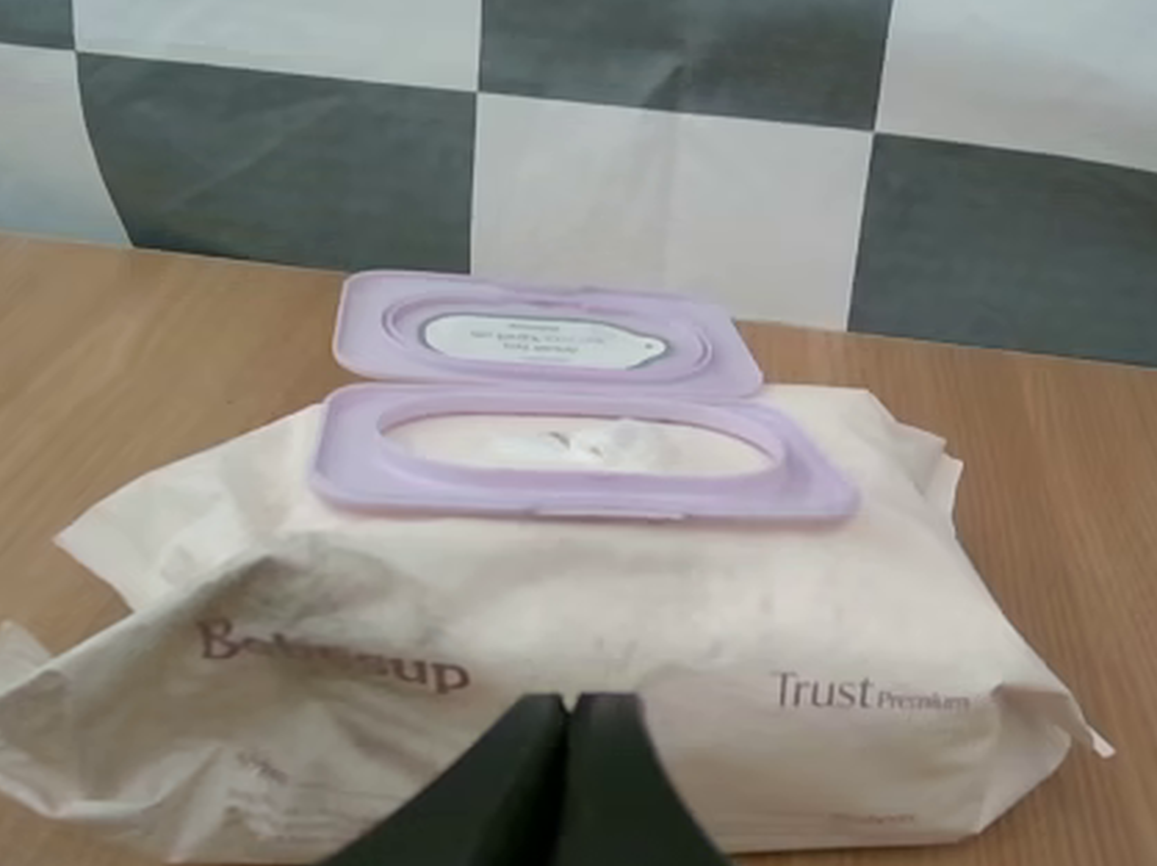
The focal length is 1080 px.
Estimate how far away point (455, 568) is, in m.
0.211
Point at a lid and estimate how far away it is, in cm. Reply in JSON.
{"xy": [405, 325], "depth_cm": 28.7}
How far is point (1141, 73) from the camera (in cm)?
38.0
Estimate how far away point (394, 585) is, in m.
0.209
